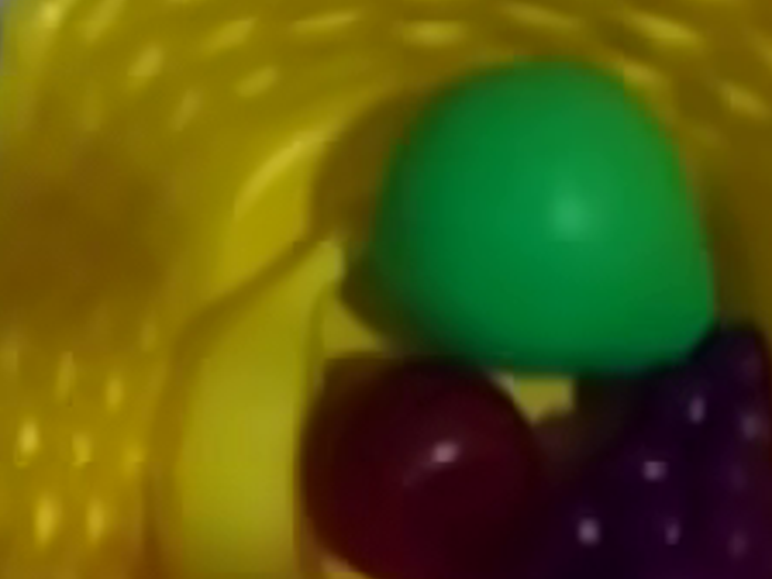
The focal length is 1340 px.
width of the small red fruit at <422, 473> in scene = 51 mm
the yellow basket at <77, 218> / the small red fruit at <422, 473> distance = 93 mm
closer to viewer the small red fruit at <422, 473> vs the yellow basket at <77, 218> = The yellow basket
